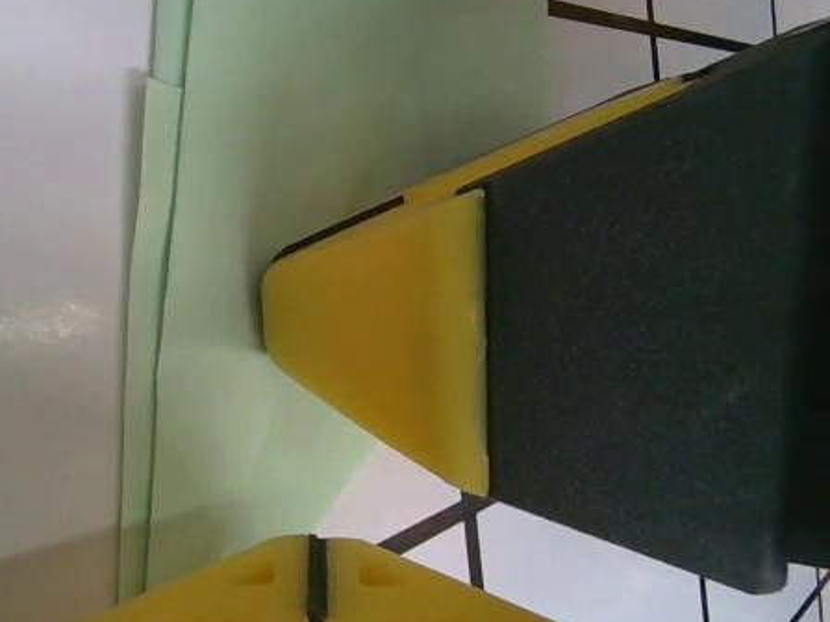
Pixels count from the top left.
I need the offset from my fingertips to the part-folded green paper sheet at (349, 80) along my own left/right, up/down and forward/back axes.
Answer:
Right by 0.5 centimetres, then up by 5.2 centimetres, then forward by 5.9 centimetres.
